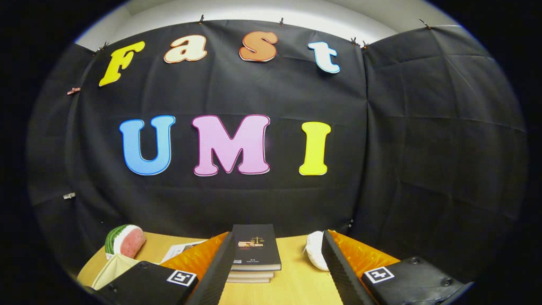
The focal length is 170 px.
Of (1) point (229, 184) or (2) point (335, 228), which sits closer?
(1) point (229, 184)

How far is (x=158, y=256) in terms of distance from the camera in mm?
498

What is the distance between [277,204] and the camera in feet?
2.922

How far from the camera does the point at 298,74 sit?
0.882 m

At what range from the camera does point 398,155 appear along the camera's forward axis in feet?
2.620

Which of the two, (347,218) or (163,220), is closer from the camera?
(163,220)

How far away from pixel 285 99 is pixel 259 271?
2.860ft

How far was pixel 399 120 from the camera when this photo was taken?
798 millimetres

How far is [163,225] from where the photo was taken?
747mm

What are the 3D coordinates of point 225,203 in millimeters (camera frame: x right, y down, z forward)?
(-235, 293, 827)

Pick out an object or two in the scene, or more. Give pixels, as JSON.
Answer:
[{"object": "watermelon slice", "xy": [125, 240]}]

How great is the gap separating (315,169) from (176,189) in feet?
2.465

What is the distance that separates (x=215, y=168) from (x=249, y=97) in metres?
0.431

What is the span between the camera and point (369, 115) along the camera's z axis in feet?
3.272

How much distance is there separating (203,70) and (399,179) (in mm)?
1248

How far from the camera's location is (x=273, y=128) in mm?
867

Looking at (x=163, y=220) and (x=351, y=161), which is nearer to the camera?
(x=163, y=220)

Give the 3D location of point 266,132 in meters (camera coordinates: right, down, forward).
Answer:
(-0.022, -0.114, 0.860)
